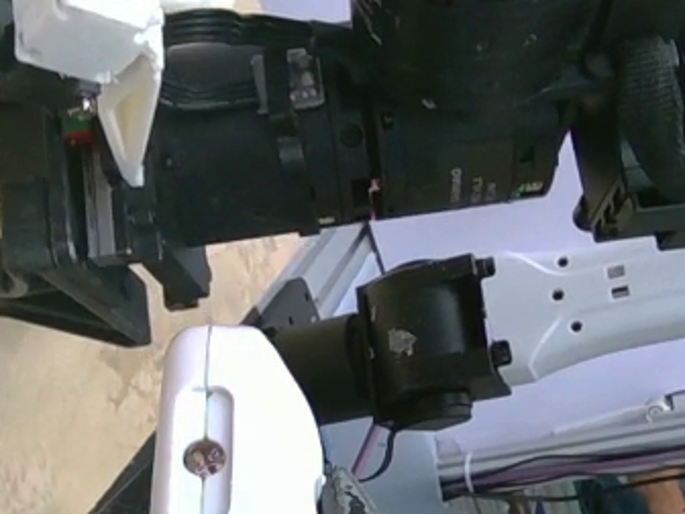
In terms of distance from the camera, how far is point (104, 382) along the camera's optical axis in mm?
380

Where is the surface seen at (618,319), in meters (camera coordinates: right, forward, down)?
(0.138, 0.445, 0.032)

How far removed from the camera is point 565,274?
459 millimetres

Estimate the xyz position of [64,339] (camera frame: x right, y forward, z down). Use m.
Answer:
(-0.117, 0.362, 0.035)

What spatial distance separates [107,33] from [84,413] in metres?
0.24

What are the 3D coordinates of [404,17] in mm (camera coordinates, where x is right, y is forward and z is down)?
(12, 181, -48)

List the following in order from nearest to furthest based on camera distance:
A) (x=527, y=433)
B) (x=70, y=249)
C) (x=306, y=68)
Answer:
(x=70, y=249) → (x=306, y=68) → (x=527, y=433)

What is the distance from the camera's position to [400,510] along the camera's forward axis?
0.71 metres

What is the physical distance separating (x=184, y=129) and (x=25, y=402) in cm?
15.7

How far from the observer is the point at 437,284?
0.47 meters

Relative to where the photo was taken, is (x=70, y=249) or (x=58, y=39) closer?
(x=58, y=39)

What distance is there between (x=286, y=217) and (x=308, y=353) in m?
0.27

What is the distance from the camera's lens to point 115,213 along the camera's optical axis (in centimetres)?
21.0

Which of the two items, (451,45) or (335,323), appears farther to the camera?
(335,323)

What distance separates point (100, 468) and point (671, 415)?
58.4cm

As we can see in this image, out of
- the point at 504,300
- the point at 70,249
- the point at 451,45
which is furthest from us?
the point at 504,300

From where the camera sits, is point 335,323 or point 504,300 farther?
point 335,323

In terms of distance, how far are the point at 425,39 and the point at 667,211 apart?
8.7cm

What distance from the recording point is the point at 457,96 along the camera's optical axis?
0.20 metres

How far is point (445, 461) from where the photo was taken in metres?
0.84

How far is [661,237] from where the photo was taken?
244mm

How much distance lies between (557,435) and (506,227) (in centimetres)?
20.5

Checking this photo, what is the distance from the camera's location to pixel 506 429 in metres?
0.84
